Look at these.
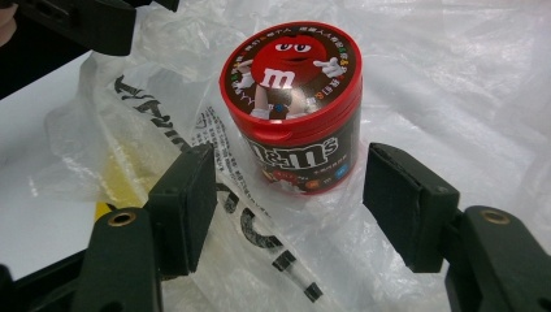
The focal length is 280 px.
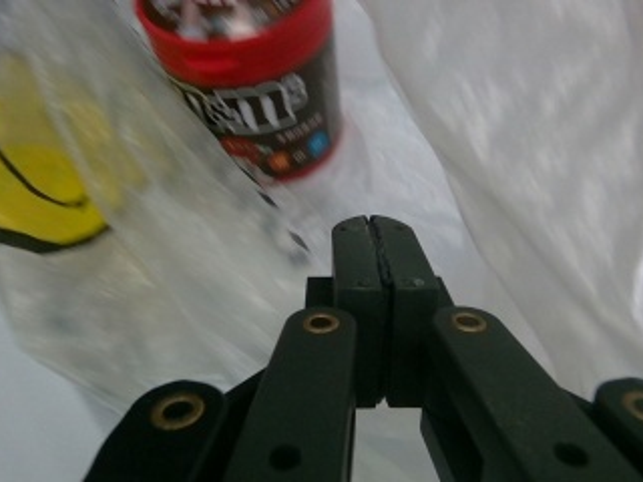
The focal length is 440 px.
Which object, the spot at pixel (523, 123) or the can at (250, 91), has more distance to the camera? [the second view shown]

The spot at pixel (523, 123).

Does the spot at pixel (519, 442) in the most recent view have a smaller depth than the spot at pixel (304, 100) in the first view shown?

Yes.

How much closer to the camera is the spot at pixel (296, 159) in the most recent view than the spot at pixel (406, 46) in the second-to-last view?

4.3 cm.

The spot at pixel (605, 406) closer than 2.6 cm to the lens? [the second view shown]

No.

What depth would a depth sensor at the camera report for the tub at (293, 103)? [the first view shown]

~11.4 cm.

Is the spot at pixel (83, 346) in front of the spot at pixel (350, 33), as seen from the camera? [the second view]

Yes.

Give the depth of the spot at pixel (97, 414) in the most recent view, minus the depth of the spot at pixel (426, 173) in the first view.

8.4 cm.

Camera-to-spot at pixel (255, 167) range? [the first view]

~18.5 cm.

